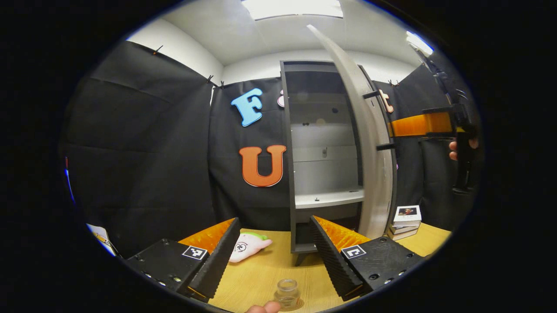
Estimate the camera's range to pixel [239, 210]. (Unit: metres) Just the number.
0.839
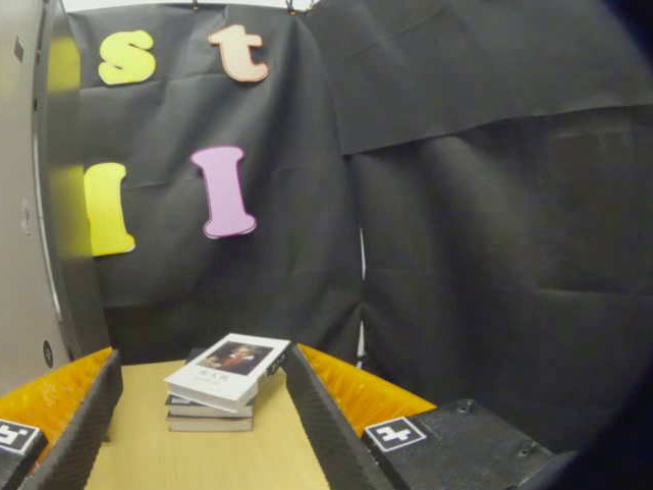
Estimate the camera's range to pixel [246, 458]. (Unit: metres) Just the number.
0.515
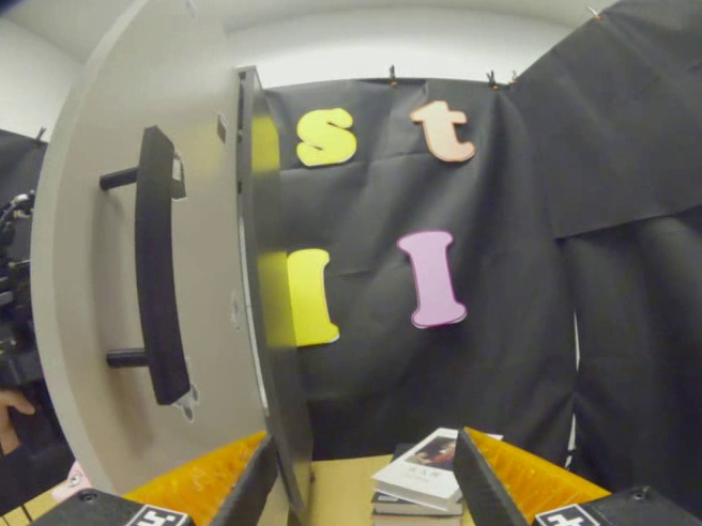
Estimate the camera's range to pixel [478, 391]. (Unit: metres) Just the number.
0.873
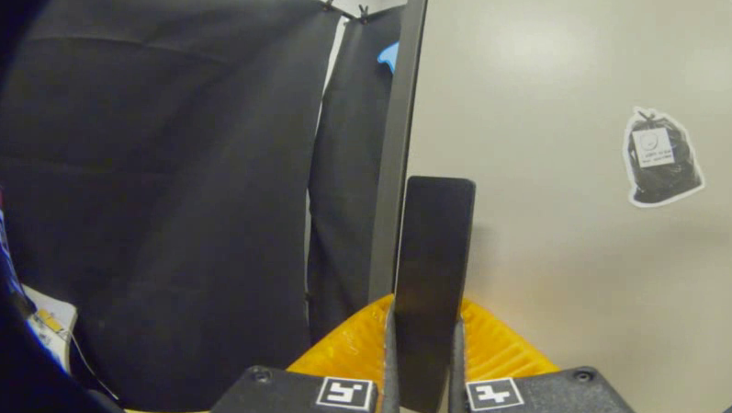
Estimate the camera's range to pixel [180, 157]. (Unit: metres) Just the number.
0.419
